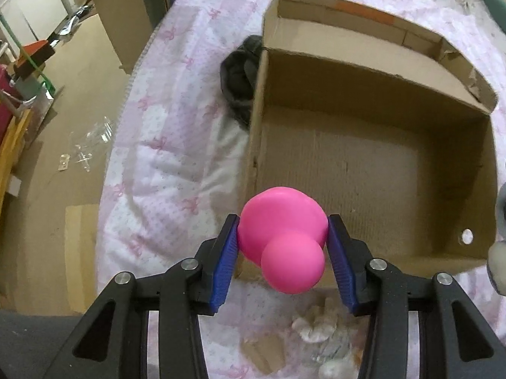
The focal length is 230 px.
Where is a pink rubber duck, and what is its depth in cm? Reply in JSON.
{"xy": [282, 228], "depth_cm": 9.6}
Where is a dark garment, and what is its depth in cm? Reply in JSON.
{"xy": [240, 66], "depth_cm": 28.2}
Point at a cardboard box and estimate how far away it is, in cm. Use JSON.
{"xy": [371, 115], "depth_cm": 27.6}
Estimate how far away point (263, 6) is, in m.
0.40
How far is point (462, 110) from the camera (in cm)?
21.2
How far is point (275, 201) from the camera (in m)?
0.10
